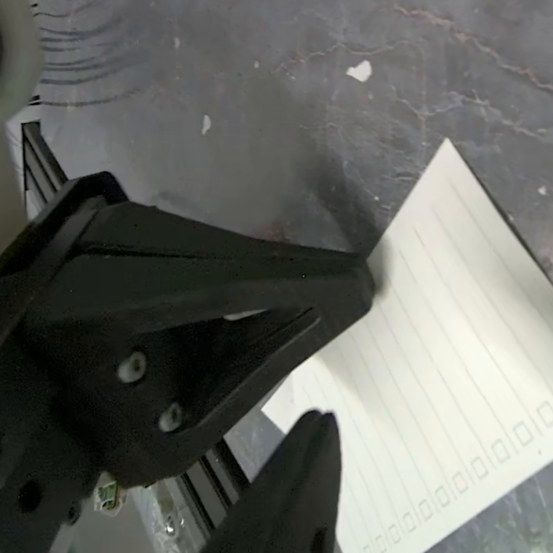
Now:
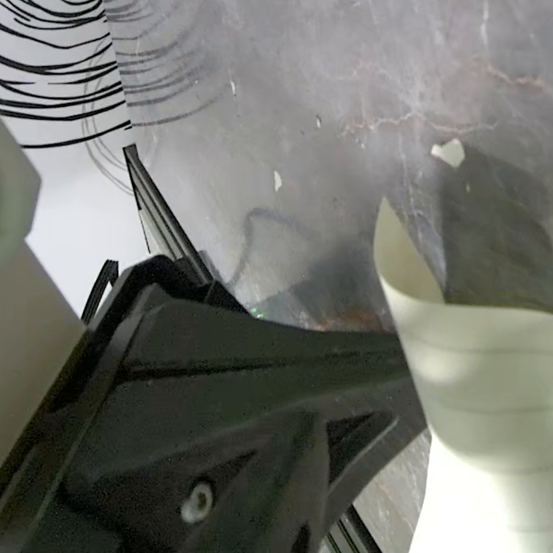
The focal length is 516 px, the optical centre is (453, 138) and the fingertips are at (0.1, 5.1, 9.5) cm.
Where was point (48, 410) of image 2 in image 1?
out of view
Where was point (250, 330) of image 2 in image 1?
[198, 230]
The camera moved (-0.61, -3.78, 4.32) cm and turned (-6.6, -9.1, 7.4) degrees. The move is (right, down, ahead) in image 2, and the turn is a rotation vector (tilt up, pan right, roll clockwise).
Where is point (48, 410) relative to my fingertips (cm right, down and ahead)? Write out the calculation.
In image 1: out of view, so can't triangulate
Depth by eye ≈ 13.0 cm
Right of the camera ≈ -10.2 cm
Down from the camera ≈ 6.4 cm
Offset = (right, down, depth) - fingertips = (-10.2, 6.4, 13.0) - (0.1, 5.1, 9.5) = (-10.3, 1.3, 3.5) cm
Between the fingers? no
